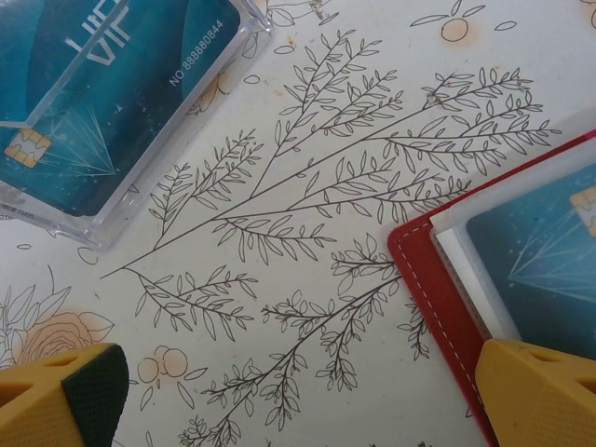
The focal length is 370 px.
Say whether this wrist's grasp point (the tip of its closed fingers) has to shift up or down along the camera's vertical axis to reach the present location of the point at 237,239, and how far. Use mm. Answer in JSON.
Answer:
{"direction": "up", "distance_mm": 29}

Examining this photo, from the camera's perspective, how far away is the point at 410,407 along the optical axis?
10.0 cm

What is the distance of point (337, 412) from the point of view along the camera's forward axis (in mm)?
105

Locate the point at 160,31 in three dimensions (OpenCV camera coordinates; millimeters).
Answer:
(-43, -62, 118)

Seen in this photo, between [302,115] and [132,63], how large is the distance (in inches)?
2.26

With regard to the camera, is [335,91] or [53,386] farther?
[335,91]

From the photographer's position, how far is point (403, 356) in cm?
10.3

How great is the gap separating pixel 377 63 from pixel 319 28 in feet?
0.086

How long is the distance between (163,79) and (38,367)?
0.304 ft

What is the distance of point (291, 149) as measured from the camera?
4.90 inches

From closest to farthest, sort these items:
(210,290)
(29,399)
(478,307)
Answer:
(29,399) → (478,307) → (210,290)

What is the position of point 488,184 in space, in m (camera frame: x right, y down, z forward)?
(0.056, -0.011, 0.105)

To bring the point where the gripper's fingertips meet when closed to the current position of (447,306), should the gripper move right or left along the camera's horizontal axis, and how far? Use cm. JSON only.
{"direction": "right", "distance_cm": 4.1}

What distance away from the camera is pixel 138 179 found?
137 millimetres

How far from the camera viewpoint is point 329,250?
114 millimetres

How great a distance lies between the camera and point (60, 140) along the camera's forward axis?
116 mm

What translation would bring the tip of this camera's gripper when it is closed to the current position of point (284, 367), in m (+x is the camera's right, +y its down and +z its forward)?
(-0.005, 0.009, 0.018)

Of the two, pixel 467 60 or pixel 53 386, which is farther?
pixel 467 60

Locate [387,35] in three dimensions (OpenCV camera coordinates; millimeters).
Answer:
(32, -63, 123)

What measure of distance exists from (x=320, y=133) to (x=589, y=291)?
85 millimetres

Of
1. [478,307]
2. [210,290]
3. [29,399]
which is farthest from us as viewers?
[210,290]

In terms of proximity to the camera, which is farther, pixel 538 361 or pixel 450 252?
pixel 450 252

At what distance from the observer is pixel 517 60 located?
11.0cm

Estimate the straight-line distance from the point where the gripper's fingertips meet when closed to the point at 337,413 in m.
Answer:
0.025

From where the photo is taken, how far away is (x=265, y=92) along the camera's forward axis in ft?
0.430

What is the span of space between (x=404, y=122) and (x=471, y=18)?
40 mm

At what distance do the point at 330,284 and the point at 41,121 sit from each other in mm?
102
